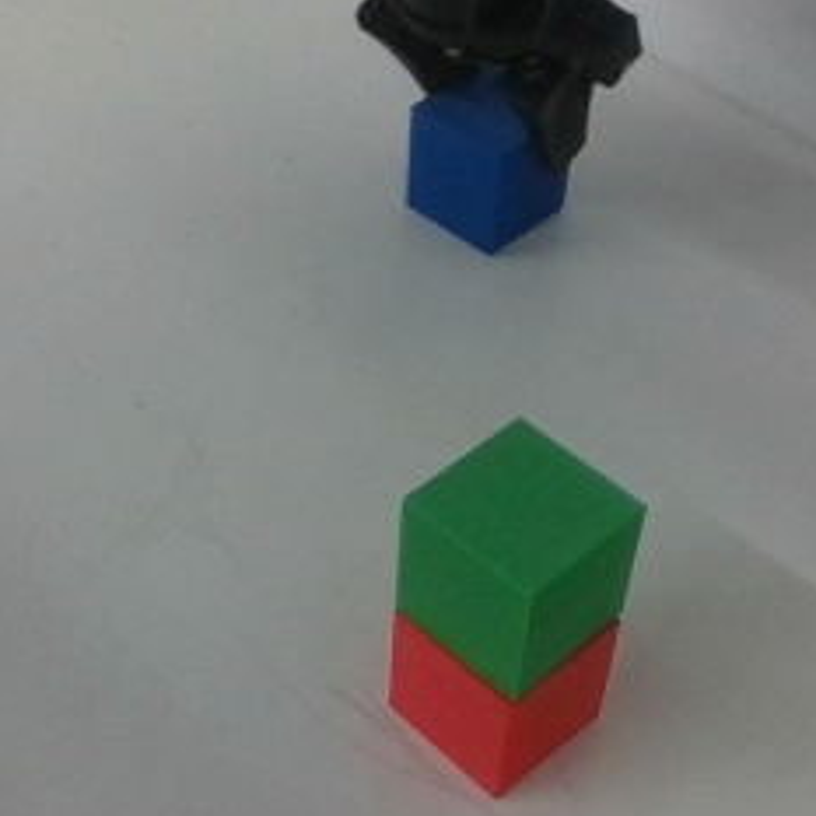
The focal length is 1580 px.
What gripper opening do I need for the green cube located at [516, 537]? I'd put it at 7cm.
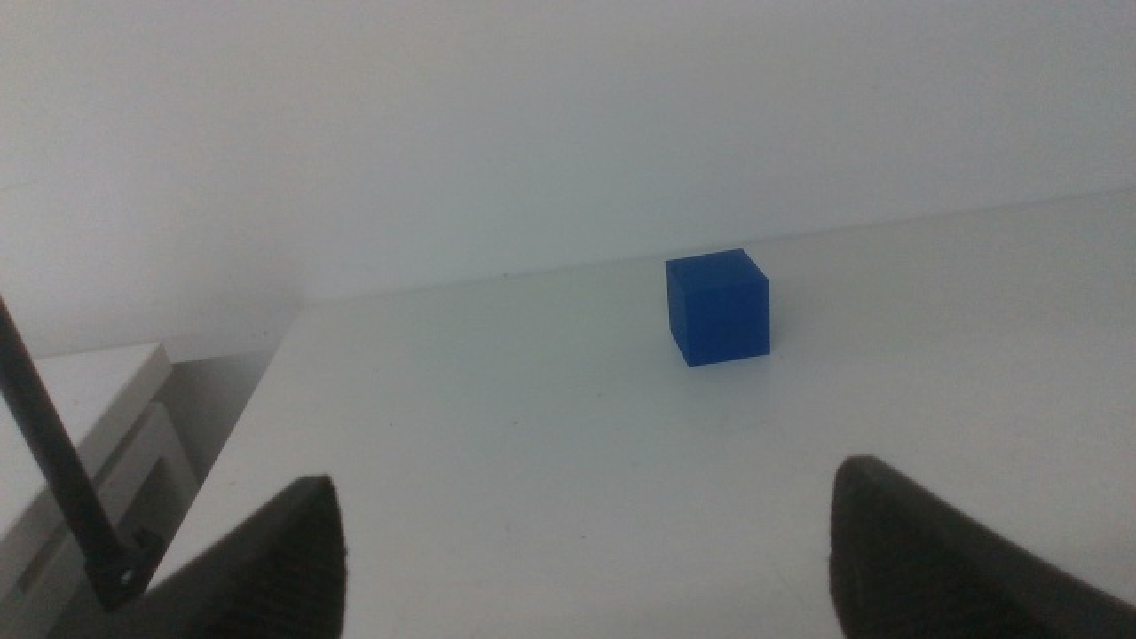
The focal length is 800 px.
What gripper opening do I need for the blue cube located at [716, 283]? I'd put it at 6cm.
